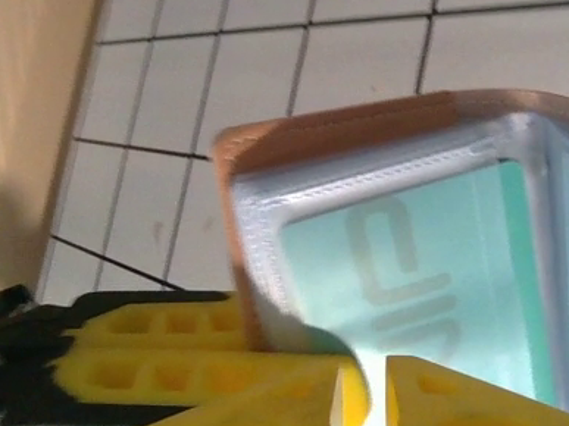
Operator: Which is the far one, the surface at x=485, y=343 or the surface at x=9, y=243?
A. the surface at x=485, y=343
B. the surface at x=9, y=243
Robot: B
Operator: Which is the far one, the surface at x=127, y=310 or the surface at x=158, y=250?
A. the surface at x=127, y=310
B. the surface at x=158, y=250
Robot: B
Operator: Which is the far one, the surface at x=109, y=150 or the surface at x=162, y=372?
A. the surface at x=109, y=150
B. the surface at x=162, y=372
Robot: A
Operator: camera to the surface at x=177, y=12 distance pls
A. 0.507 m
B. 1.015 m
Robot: A
